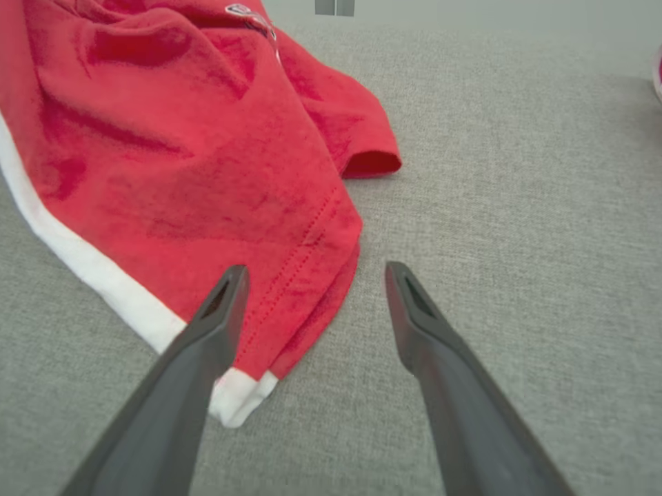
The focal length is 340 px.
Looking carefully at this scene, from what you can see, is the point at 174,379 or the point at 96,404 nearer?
the point at 174,379

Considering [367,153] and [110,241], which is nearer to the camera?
[110,241]

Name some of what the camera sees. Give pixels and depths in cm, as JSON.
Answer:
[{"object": "shorts", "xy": [172, 138], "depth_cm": 13.7}]

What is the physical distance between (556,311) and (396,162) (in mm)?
92

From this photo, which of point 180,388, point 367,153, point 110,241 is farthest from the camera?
point 367,153

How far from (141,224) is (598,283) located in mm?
190

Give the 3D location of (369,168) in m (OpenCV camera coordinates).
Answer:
(0.019, -0.040, 0.171)

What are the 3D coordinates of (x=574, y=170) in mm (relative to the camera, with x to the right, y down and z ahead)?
(126, -40, 183)

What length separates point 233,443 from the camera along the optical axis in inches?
4.41

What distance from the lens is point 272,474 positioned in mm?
108

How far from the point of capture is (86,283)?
0.441 ft

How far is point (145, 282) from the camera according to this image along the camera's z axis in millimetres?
132

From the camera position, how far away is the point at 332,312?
13.3cm

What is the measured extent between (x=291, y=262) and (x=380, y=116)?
96mm

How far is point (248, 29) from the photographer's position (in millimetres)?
153

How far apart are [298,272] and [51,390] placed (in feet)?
0.347

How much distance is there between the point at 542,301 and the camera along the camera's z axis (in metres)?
0.140

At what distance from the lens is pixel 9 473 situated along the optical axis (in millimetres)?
106
